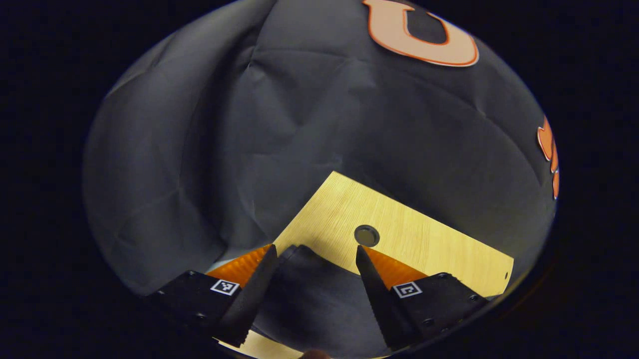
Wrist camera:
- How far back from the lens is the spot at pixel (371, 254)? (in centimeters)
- ~12.6 centimeters.
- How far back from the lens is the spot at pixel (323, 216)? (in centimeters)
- ~31.7 centimeters.
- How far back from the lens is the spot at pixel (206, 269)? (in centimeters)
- ~62.5 centimeters.
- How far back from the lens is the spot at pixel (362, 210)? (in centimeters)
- ~34.8 centimeters.
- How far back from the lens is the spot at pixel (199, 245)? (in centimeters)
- ~52.5 centimeters.
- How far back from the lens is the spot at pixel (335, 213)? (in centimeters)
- ~32.9 centimeters.
